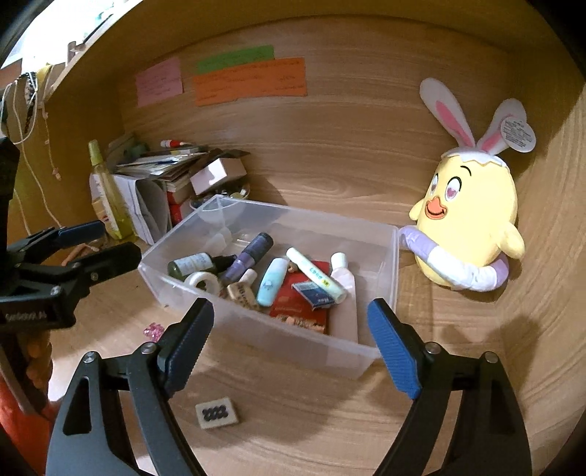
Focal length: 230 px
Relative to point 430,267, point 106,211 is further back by twelve centimetres.
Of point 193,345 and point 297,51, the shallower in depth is point 193,345.
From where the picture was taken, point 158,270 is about twenty-four centimetres away.
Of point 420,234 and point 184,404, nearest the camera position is point 184,404.
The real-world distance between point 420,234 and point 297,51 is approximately thirty centimetres.
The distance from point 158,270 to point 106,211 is twenty-four centimetres.
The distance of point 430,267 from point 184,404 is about twenty-nine centimetres.
